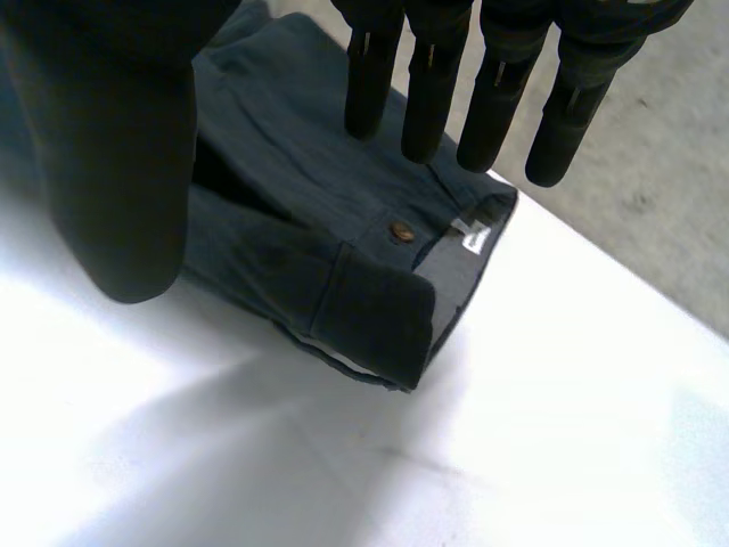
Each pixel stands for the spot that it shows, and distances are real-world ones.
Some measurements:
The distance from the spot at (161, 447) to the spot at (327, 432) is 2.6 inches.
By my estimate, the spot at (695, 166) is 20.1 inches from the camera.
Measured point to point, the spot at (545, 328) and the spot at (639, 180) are 13.7 inches apart.
